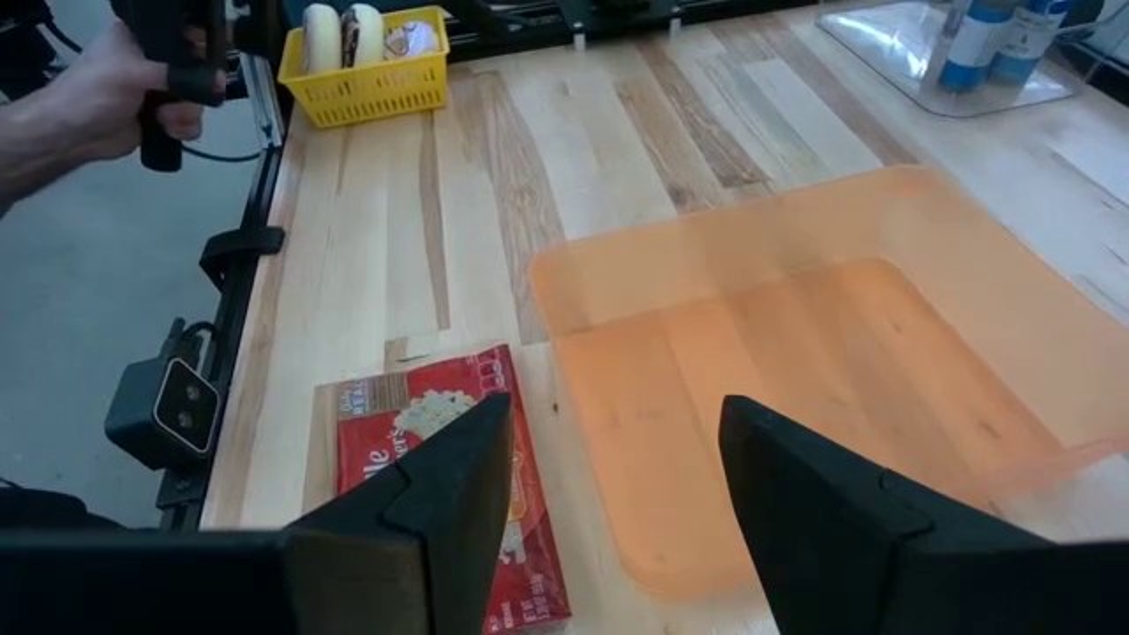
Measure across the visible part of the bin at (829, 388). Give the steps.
Actual size ≈ 26.3 cm
Edges: (579, 438), (1098, 305)
Size in pixels = √((1098 - 579)² + (438 - 305)²) = 536 px
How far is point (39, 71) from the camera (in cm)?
56.6
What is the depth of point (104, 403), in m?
1.44
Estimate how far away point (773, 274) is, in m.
0.38
